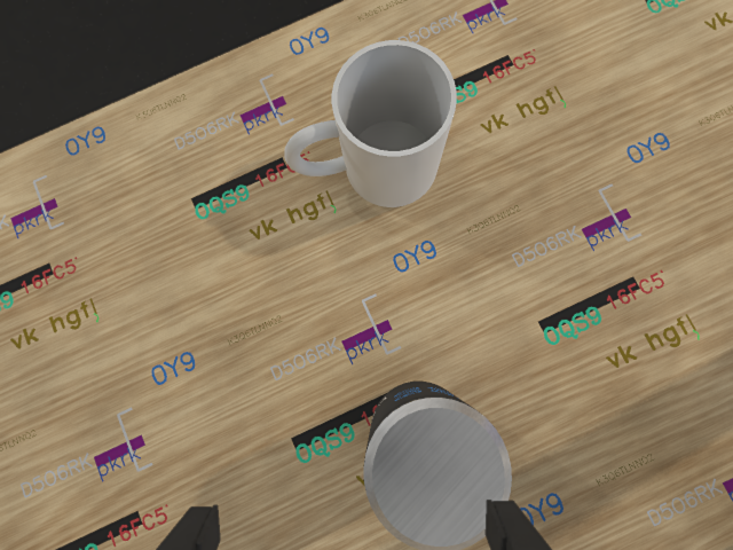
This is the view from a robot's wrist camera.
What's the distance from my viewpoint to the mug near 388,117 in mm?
356

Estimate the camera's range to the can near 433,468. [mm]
210

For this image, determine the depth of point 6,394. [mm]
345

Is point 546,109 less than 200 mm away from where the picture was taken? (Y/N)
N

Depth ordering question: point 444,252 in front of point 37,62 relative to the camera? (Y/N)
Y

